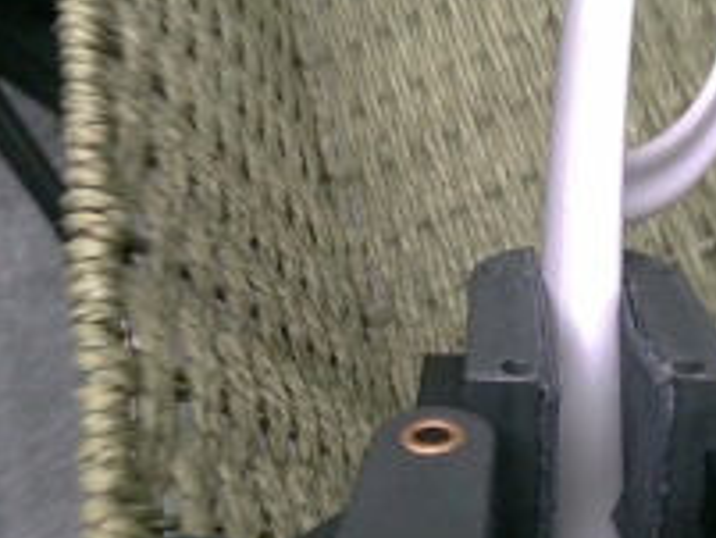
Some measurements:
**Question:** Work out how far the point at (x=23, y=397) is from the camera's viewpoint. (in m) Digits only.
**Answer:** 1.119

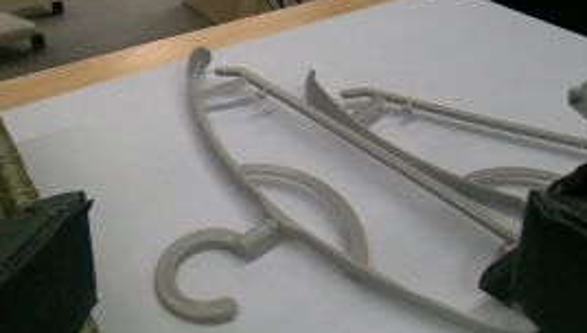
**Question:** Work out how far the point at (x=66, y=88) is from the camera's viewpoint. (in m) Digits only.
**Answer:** 0.454

